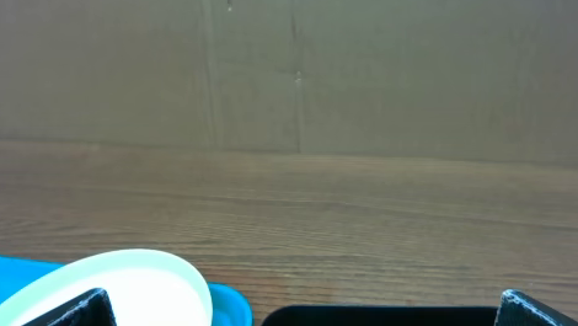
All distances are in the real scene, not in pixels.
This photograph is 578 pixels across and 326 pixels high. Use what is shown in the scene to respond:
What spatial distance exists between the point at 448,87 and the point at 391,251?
0.918ft

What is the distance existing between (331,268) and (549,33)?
0.42 m

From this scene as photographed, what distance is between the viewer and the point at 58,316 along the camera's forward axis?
7.8 cm

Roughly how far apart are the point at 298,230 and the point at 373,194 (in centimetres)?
12.3

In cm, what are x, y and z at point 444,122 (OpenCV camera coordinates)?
(23.1, -6.0, 58.3)

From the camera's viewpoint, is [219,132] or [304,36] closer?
[304,36]

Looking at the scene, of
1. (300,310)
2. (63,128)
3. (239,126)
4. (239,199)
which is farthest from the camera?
(63,128)

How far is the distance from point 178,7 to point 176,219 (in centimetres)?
33.7

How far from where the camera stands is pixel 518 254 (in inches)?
15.35

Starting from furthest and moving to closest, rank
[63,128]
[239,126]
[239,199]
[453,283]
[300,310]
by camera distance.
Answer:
[63,128] → [239,126] → [239,199] → [453,283] → [300,310]

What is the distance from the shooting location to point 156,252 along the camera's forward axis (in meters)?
0.37

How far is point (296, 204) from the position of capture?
509 millimetres

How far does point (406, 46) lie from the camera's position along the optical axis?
55.7cm

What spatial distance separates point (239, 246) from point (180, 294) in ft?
0.35

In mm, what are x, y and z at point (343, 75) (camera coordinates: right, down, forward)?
(83, -131, 597)

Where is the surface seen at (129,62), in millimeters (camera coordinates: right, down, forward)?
(-270, -171, 686)

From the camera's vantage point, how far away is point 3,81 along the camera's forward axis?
2.543 feet

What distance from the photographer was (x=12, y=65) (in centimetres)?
75.4

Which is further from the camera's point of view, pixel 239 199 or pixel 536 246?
pixel 239 199

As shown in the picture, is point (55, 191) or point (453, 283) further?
point (55, 191)

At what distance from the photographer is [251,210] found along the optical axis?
1.653 feet

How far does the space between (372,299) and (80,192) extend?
1.465 feet

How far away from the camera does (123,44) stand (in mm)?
676
